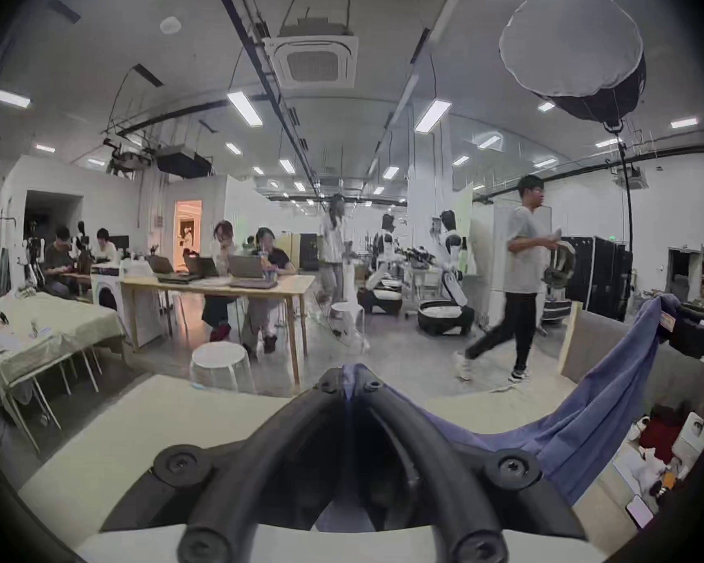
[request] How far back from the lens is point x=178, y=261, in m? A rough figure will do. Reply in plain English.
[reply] The camera is 6.0 m from point x=178, y=261.
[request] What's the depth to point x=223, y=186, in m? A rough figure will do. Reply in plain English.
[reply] That's 5.7 m.
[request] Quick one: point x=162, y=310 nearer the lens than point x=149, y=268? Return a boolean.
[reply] False
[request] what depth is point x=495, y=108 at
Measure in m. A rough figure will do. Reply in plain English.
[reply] Depth: 4.2 m.
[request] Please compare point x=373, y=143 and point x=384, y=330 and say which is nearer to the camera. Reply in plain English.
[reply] Going with point x=384, y=330.
